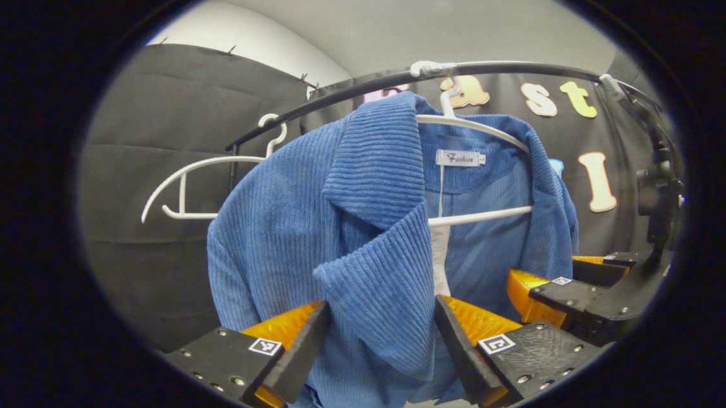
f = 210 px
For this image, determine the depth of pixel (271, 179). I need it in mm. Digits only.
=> 129
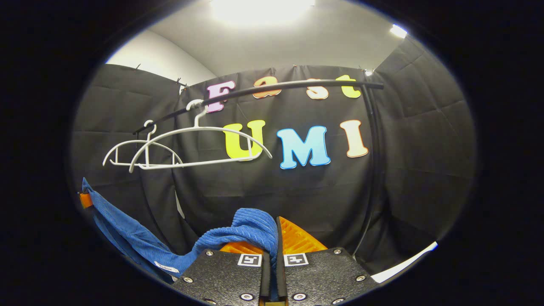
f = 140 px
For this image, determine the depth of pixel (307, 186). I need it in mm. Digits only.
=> 869
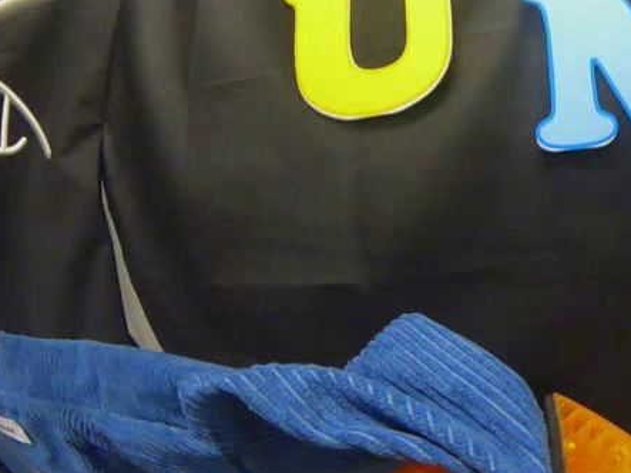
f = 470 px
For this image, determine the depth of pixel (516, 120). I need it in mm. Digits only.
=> 558
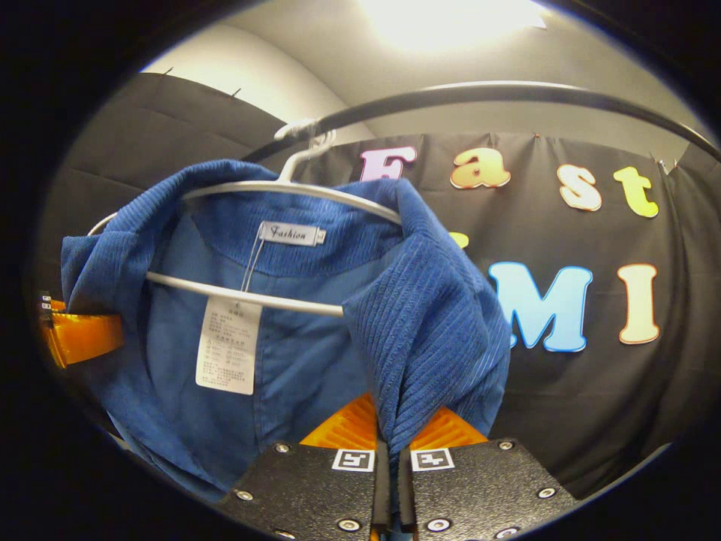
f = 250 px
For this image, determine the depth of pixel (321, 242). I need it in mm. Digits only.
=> 192
